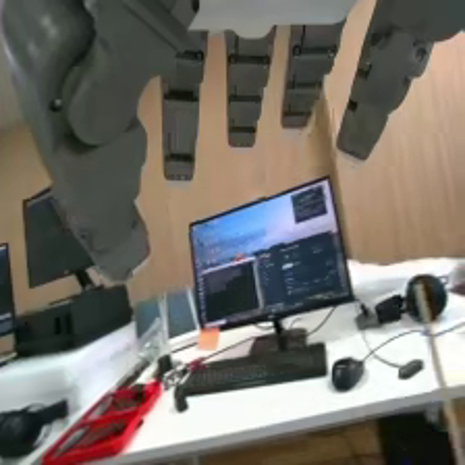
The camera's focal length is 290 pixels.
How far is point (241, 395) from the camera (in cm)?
75.4
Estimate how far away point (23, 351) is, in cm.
114.9
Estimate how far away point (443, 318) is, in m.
0.822
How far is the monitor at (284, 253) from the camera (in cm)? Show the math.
Real size ~ 52.5 cm
Endpoints: (196, 276), (340, 239)
Size in the image = sqrt((340 - 196)**2 + (276 - 239)**2) = 149 px
Distance = focal length * real size / size in the image = 290 * 52.5 / 149 = 102.2 cm
